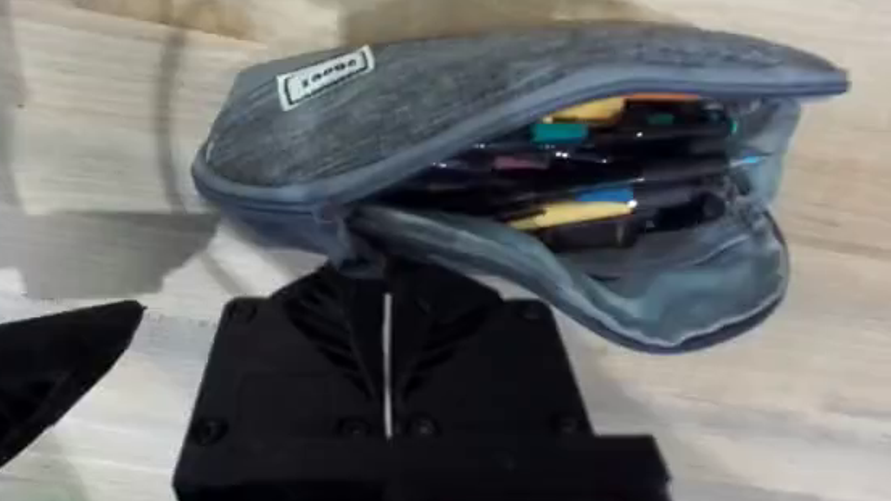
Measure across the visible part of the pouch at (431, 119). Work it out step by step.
True span ~ 22.3 cm
Edges: (250, 68), (768, 214)
Span in pixels = sqrt((768 - 250)**2 + (214 - 68)**2) = 538 px
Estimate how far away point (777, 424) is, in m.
0.327
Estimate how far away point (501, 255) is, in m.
0.212
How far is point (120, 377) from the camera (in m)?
0.302
